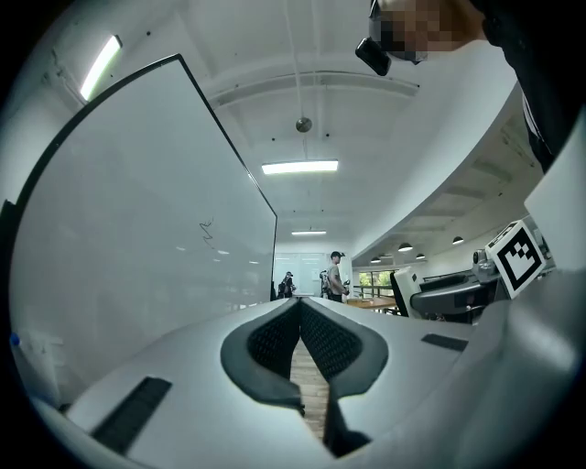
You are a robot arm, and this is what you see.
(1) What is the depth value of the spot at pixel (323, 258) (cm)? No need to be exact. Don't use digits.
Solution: five hundred thirty-seven centimetres
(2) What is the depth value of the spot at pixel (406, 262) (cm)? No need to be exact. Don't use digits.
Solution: four hundred forty-one centimetres
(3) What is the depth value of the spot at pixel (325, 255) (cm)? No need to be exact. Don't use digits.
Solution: five hundred forty-five centimetres
